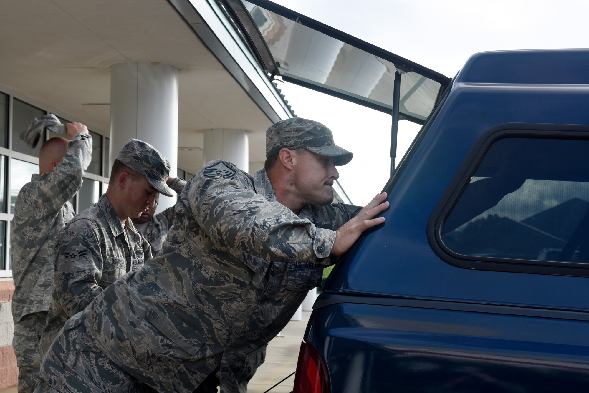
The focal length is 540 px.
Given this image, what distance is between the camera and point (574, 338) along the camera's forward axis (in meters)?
1.21

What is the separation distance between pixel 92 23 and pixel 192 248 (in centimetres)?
397

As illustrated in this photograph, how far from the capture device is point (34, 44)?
5.53 metres

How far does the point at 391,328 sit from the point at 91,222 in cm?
182

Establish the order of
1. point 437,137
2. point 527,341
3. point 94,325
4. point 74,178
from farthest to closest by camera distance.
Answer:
point 74,178, point 94,325, point 437,137, point 527,341

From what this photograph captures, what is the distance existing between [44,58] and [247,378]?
5091mm

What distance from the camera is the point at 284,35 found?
2340 millimetres

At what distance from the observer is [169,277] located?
1.89m

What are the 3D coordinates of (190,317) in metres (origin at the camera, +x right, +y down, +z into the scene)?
(-0.35, 0.41, 1.85)

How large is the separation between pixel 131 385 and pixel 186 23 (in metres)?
3.92

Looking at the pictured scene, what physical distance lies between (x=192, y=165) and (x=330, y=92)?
11.7 m

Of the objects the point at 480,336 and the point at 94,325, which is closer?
the point at 480,336

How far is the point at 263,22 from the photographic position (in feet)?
7.43

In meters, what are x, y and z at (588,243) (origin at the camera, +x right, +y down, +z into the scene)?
(0.72, 0.12, 1.33)

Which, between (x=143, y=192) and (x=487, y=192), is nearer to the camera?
(x=487, y=192)

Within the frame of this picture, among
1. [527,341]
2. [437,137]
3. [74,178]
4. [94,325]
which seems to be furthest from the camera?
[74,178]

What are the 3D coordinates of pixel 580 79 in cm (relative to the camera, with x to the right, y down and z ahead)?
(78, -32, 149)

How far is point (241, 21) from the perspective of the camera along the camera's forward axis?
2.16 m

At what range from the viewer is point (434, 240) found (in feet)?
4.44

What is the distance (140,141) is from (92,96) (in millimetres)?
5066

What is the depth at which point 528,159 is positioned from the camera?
1403 millimetres

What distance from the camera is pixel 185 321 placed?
6.11 ft

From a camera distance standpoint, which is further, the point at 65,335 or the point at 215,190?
the point at 65,335
